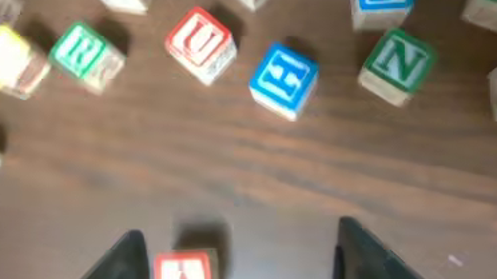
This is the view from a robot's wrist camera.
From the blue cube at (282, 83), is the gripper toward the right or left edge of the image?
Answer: left
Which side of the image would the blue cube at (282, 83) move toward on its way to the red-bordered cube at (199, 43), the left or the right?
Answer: left
